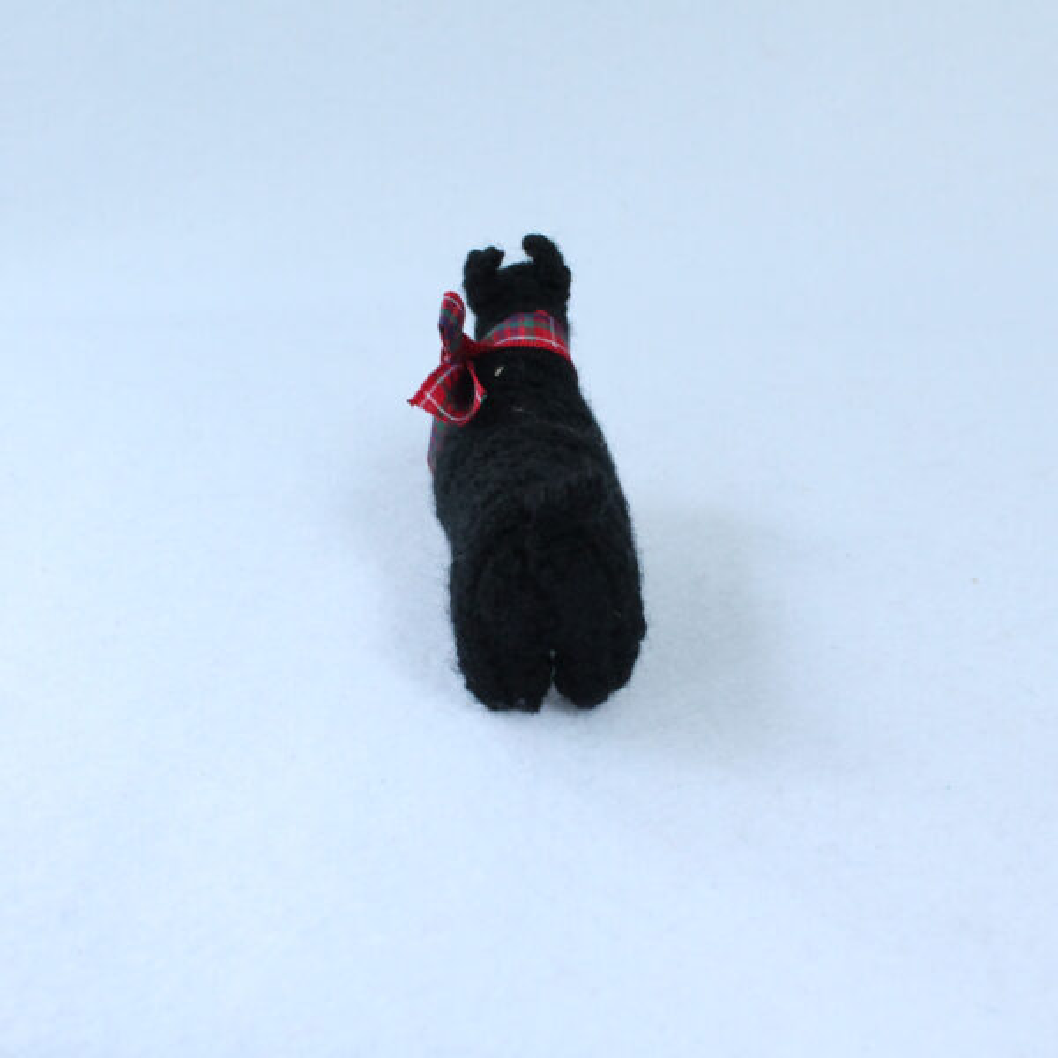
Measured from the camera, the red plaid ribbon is 0.43 m away.
